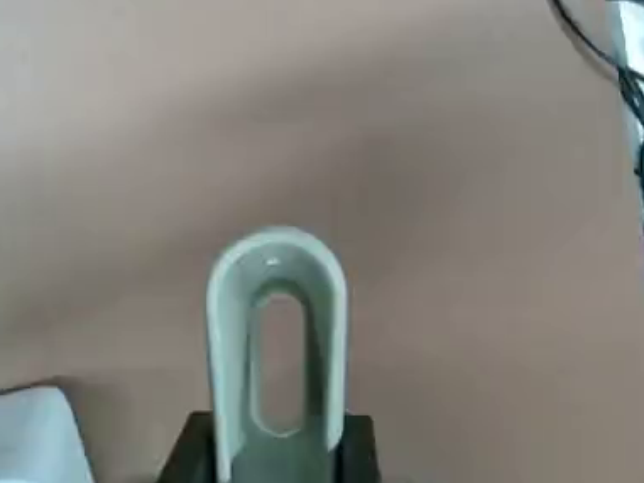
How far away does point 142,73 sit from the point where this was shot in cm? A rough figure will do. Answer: 41 centimetres.
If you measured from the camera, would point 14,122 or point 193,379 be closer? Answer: Point 14,122.
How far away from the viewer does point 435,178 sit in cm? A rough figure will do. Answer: 48 centimetres.
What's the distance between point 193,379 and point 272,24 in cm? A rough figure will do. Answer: 25 centimetres.
